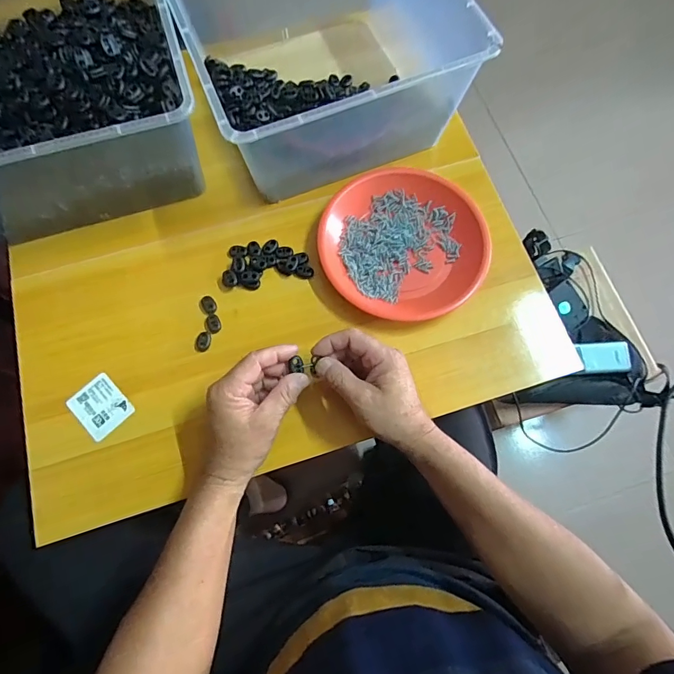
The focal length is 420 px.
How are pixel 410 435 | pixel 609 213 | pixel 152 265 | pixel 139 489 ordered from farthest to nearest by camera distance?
1. pixel 609 213
2. pixel 152 265
3. pixel 139 489
4. pixel 410 435

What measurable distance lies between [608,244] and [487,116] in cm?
51.4

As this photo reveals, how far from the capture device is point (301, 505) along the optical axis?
101.2 cm

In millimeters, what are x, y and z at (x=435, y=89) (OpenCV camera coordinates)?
(112, -281, 480)

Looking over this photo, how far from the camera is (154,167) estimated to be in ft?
1.54

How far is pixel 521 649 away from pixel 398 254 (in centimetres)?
38.5

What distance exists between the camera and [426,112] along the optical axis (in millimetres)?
504

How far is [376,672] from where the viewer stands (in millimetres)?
282

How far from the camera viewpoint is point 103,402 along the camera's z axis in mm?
456

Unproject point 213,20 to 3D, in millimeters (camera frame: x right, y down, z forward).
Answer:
(-270, -695, 929)

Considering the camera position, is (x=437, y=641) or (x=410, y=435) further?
(x=410, y=435)

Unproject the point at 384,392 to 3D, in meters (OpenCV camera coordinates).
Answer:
(0.044, 0.051, 0.389)

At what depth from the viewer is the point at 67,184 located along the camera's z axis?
462 millimetres

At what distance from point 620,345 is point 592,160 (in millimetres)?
715

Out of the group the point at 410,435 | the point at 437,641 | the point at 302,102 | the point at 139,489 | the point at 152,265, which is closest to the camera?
the point at 437,641

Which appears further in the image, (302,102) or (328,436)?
(302,102)

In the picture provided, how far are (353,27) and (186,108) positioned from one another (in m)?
0.36

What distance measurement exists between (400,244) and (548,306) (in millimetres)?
189

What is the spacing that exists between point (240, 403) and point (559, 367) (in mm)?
388

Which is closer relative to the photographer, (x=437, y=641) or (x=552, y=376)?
(x=437, y=641)

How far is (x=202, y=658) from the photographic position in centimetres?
34.2

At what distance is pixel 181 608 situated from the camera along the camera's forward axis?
1.119ft

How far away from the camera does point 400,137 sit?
0.52m
